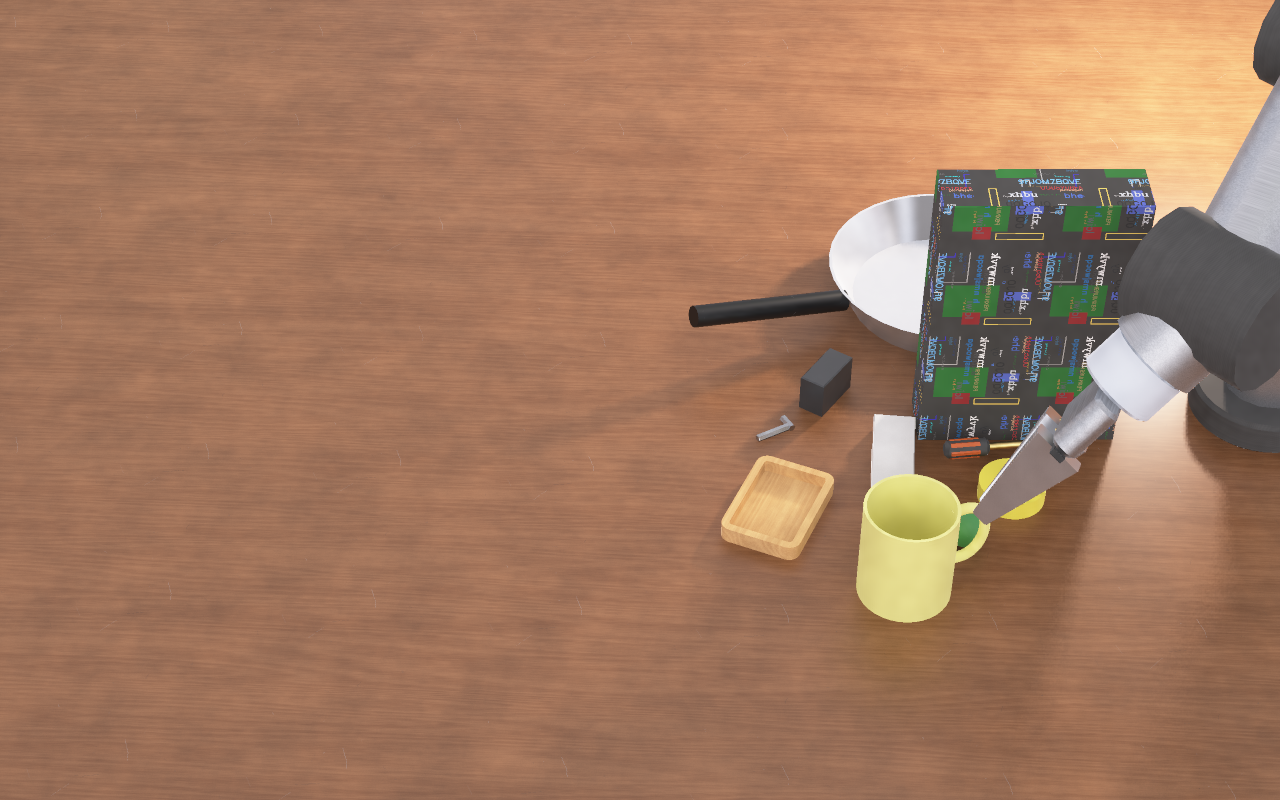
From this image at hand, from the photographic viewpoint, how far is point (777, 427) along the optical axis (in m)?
2.284

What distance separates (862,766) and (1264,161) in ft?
1.983

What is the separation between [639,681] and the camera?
2047mm

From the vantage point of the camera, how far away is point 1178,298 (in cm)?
186.8

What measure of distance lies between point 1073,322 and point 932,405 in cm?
16.0

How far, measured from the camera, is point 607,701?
6.658 feet

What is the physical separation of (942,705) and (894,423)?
0.341 meters

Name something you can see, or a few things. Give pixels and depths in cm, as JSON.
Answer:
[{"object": "hex key", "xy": [776, 430], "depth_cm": 228.1}, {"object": "block", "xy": [892, 446], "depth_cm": 224.3}]

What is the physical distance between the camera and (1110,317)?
2.178m

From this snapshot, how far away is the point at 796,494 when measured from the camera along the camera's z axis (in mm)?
2219

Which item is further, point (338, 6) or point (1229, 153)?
point (338, 6)

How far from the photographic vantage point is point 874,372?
2.356 metres

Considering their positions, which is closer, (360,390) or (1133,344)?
(1133,344)

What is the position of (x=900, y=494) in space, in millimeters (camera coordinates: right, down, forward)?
(235, 85, 2109)

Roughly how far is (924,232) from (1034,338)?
0.345 metres

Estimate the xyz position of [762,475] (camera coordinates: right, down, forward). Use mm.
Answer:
(117, 72, 2238)

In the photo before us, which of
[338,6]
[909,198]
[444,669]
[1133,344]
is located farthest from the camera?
[338,6]

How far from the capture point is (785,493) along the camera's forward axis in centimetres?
222.0
